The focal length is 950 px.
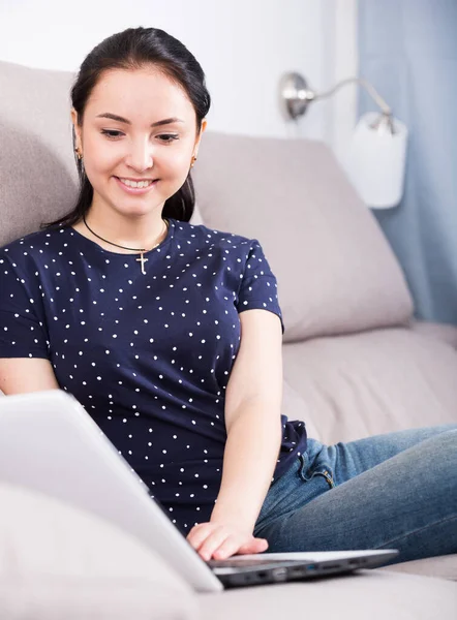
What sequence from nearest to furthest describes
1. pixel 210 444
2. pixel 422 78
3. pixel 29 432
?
pixel 29 432, pixel 210 444, pixel 422 78

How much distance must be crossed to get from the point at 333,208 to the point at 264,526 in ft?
3.54

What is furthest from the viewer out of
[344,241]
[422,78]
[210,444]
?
[422,78]

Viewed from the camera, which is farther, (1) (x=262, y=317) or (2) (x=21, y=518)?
(1) (x=262, y=317)

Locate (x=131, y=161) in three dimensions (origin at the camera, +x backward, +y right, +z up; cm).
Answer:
(-130, -13, 20)

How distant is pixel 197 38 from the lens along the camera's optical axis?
7.52 ft

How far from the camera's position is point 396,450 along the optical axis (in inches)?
54.3

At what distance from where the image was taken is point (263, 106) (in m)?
2.52

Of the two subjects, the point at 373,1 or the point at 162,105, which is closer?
the point at 162,105

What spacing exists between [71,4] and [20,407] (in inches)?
57.6

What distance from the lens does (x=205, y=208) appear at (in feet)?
6.25

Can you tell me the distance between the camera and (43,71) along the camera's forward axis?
158cm

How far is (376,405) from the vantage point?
5.98 feet

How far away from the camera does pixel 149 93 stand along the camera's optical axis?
4.26 ft

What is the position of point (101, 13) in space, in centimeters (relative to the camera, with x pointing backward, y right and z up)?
(-204, -27, 64)

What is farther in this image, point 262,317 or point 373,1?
point 373,1

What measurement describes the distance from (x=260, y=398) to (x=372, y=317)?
881 millimetres

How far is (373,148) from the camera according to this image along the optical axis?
2.50m

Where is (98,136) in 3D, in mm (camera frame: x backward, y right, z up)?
(-1309, -179, 239)

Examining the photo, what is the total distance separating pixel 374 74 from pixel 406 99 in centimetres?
14

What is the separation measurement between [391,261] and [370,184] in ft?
1.22

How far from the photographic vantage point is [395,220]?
267 centimetres

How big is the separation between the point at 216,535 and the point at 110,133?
59 centimetres
